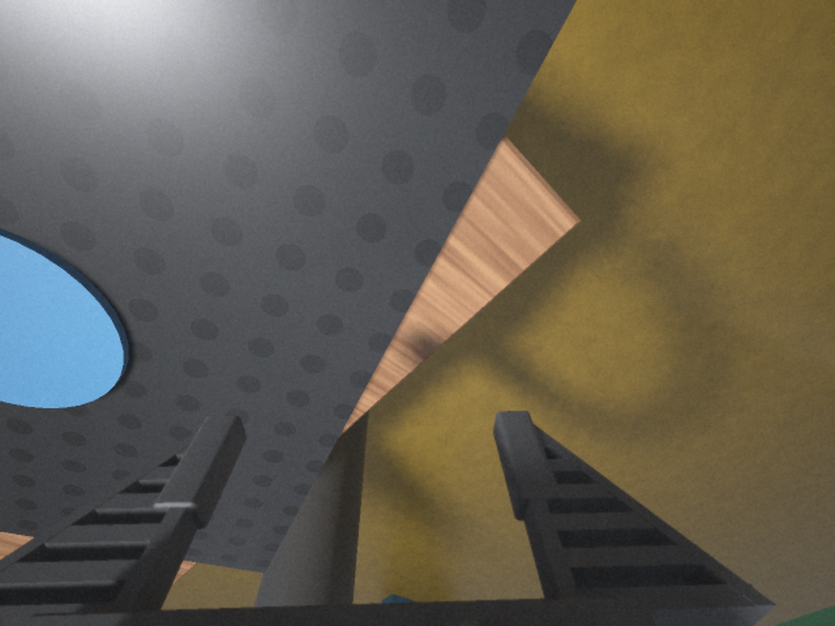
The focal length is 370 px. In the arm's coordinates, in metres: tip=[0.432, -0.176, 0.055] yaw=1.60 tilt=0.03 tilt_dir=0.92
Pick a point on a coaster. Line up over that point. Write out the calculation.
Coaster: pixel (54, 330)
Where the gripper would land: (380, 288)
Error right in the picture ≈ -0.143 m
Error up in the picture ≈ -0.016 m
Picture right, in the arm's axes = (cos(yaw), sin(yaw)) = (cos(1.60), sin(1.60)) = (-0.029, 1.000)
Picture up, in the arm's axes = (-sin(yaw), cos(yaw)) = (-1.000, -0.029)
Move = error right * picture right + error up * picture up = -0.143 * (-0.029, 1.000) + (-0.016) * (-1.000, -0.029) = (0.020, -0.143) m
Target = tip + move = (0.432, -0.176) + (0.020, -0.143) = (0.452, -0.319) m
Distance to move = sqrt(0.020^2 + (-0.143)^2) = 0.144 m
Lined up before moving (within 0.02 m)? 0.144 >= 0.02, so no
